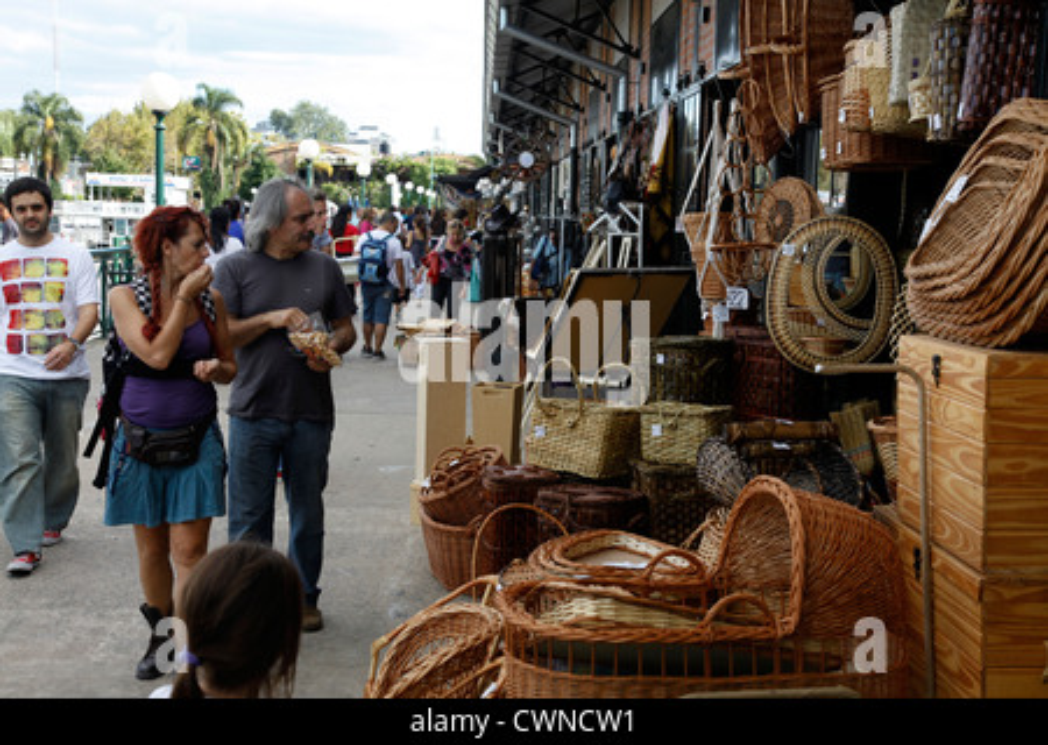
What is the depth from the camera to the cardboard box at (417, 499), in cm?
730.5
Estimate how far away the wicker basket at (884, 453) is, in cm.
490.8
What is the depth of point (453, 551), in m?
5.922
